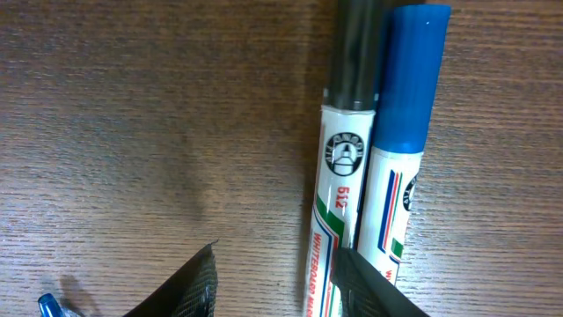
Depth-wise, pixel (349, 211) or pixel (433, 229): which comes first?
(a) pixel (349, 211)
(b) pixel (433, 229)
a
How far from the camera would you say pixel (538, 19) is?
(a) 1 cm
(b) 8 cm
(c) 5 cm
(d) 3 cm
b
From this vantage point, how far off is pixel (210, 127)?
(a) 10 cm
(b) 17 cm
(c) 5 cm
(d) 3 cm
a
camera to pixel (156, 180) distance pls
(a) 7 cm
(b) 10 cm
b
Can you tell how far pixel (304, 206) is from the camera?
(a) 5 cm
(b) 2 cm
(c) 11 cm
c
